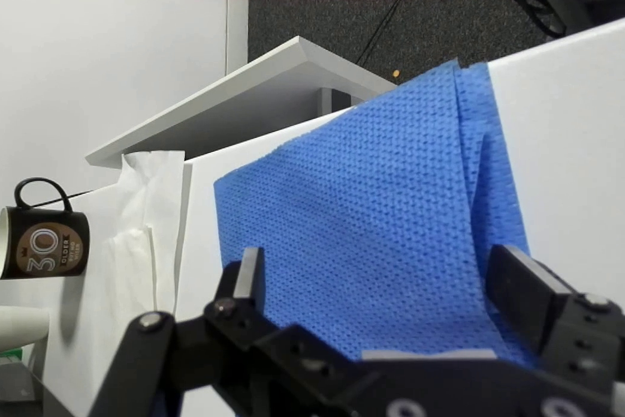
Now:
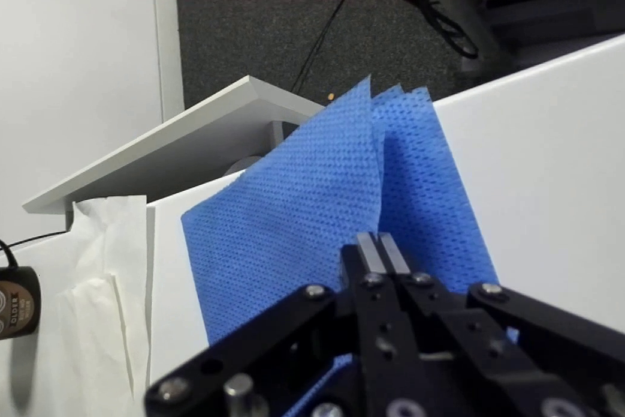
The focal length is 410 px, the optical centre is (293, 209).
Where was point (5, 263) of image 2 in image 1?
[61, 207]
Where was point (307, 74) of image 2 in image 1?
[374, 48]
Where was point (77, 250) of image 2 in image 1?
[122, 201]
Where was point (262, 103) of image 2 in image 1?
[311, 67]
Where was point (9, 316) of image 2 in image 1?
[60, 256]
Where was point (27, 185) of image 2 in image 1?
[96, 140]
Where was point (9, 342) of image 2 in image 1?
[62, 280]
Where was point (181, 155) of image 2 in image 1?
[229, 118]
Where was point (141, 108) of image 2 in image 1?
[205, 74]
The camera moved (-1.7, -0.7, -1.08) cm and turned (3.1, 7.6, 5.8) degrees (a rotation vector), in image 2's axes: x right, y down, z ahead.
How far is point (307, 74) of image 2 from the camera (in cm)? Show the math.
Same point in image 1: (374, 48)
Lens distortion: small
With the camera's turn undone = (374, 48) rotated by (-3.1, -7.6, -5.8) degrees = (303, 71)
Disparity in x = 303 − 307 = -4 px, too small to triangulate
Depth ≈ 141.4 cm
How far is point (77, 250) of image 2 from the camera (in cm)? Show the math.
Same point in image 1: (122, 201)
Lens distortion: small
With the camera's turn undone = (122, 201) rotated by (-3.1, -7.6, -5.8) degrees = (55, 245)
Disparity in x = 55 − 77 = -22 px
Pixels from centre = 55 − 293 = -238 px
Depth = (focal length × move right − pixels from centre × move ahead) ÷ disparity = (410 × (-1.7) − (-238) × (-1.08)) ÷ (-22) = (-697 − 257.04) ÷ (-22) = -954.04 ÷ (-22) = 43.4 cm
